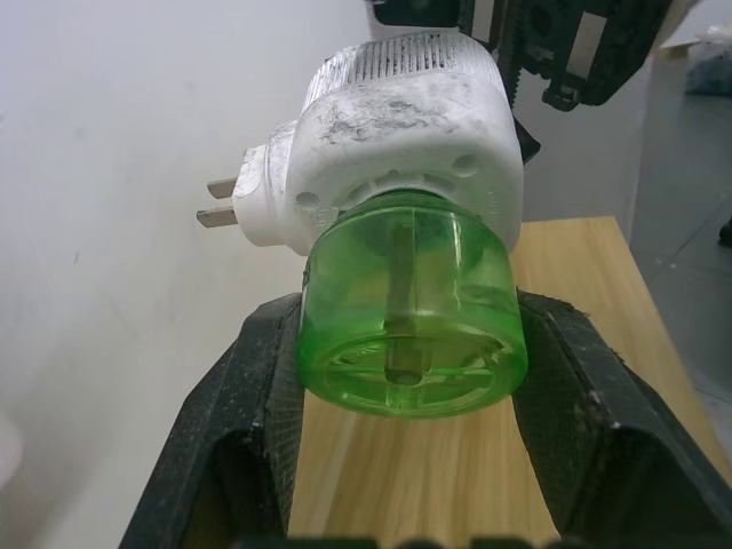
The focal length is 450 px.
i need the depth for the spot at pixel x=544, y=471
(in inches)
2.9 inches
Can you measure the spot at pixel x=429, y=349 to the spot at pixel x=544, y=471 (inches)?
1.1 inches
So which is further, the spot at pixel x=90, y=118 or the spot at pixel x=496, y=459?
the spot at pixel x=496, y=459
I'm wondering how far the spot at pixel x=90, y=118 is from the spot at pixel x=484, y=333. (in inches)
9.0 inches
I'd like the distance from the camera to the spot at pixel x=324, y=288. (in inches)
3.1 inches
